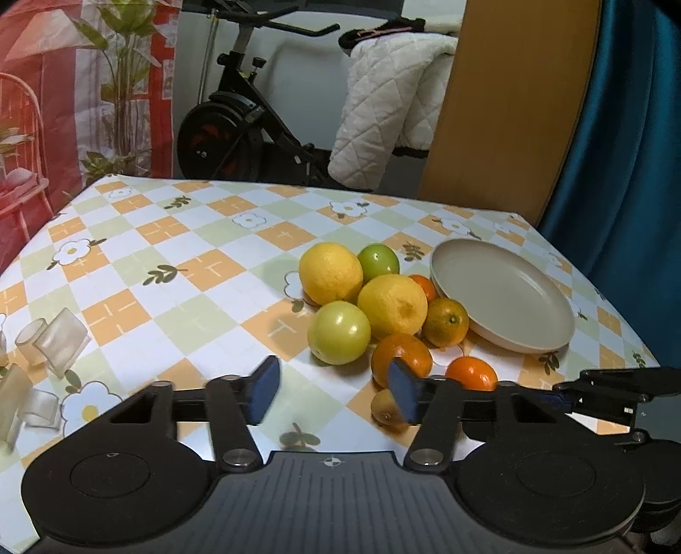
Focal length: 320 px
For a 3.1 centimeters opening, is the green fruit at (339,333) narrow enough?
no
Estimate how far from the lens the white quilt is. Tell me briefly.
67.5 centimeters from the camera.
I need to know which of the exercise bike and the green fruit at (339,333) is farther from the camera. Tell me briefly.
the exercise bike
